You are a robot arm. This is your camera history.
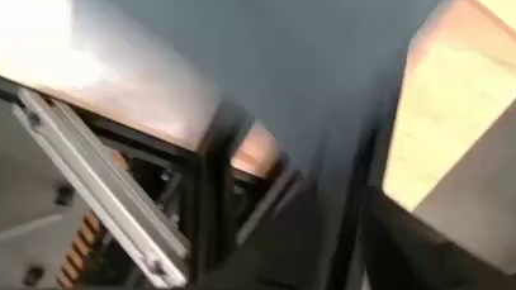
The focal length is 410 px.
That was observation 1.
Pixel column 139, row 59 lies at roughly 0.258 m from the camera.
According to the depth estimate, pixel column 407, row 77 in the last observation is 0.276 m from the camera.
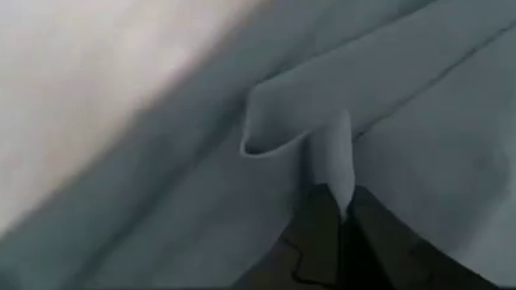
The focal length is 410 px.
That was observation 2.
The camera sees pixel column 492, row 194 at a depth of 0.163 m.
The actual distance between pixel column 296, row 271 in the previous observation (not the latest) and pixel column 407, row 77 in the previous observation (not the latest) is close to 0.245 m.
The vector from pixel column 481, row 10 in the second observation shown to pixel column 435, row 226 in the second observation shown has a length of 0.090 m.
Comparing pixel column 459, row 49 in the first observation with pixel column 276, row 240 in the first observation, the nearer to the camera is pixel column 276, row 240 in the first observation.
